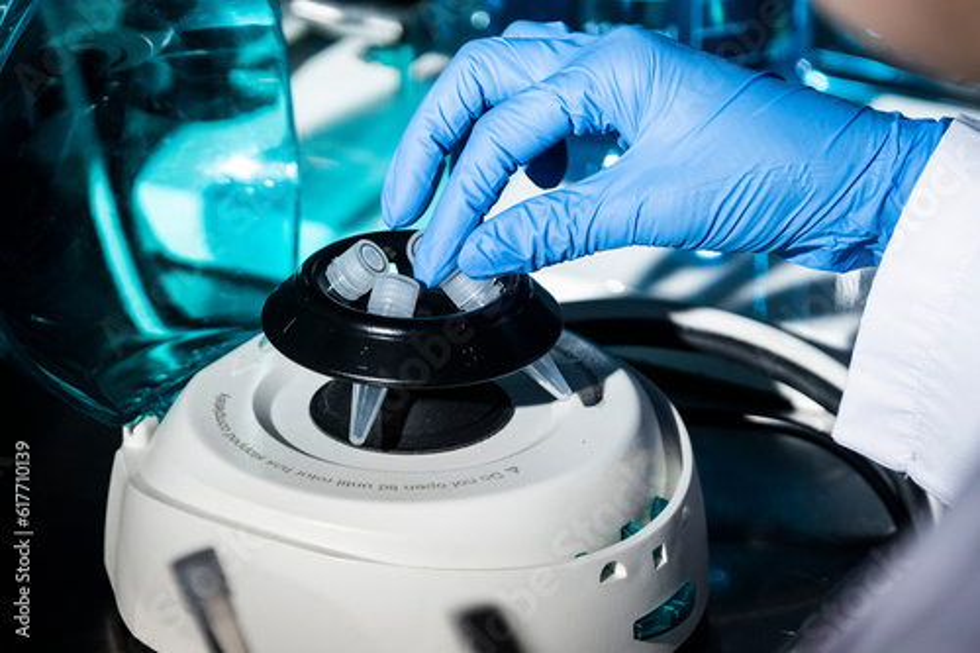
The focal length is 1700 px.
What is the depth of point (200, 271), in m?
0.50
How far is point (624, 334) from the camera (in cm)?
53.8
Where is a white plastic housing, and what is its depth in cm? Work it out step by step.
Position in the image: (412, 518)
Edge pixels: (106, 518), (700, 518)
Apparent span = 700 − 106 = 594 px
Physical span ≈ 14.0 cm
Distance from the camera = focal length × physical span / apparent span = 1700 × 14.0 / 594 = 40.1 cm
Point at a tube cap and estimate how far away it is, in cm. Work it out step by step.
Position in the image: (357, 269)
Edge pixels: (336, 291), (379, 248)
Apparent span = √((379 − 336)² + (291 − 248)²) = 61 px
Physical span ≈ 1.5 cm
Distance from the camera = focal length × physical span / apparent span = 1700 × 1.5 / 61 = 41.8 cm
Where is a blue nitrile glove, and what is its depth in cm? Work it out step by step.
Position in the image: (665, 169)
Edge pixels: (398, 146), (924, 165)
Apparent span = √((924 − 398)² + (165 − 146)²) = 526 px
Physical span ≈ 13.9 cm
Distance from the camera = focal length × physical span / apparent span = 1700 × 13.9 / 526 = 44.9 cm
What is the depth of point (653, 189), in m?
0.44
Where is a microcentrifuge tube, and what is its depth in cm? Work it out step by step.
Position in the image: (391, 306)
Edge pixels: (355, 446), (398, 275)
Apparent span = √((398 − 355)² + (446 − 275)²) = 176 px
Physical span ≈ 4.3 cm
Distance from the camera = focal length × physical span / apparent span = 1700 × 4.3 / 176 = 41.5 cm
